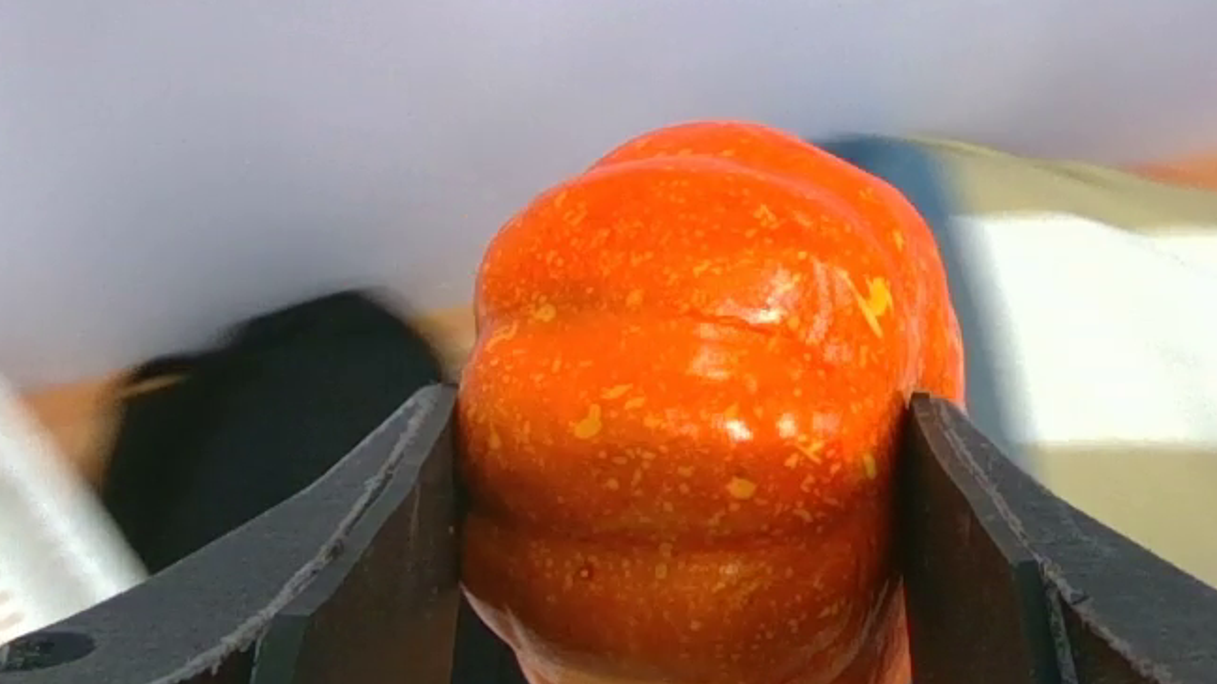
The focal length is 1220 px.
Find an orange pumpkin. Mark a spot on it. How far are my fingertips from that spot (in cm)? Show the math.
Where the fingertips would meet: pixel (688, 430), depth ~ 14.9 cm
Orange pumpkin: pixel (716, 312), depth ~ 12.8 cm
Ahead = object depth - fingertip depth = 12.8 - 14.9 = -2.1 cm
Right of the fingertips ~ 0.3 cm
Down from the fingertips ~ -1.5 cm
Distance = sqrt(ahead**2 + right**2 + down**2) = sqrt((-2.1)**2 + 0.3**2 + (-1.5)**2) = 2.6 cm
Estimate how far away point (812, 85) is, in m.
0.68
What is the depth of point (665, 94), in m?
0.64
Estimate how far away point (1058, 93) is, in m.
0.80
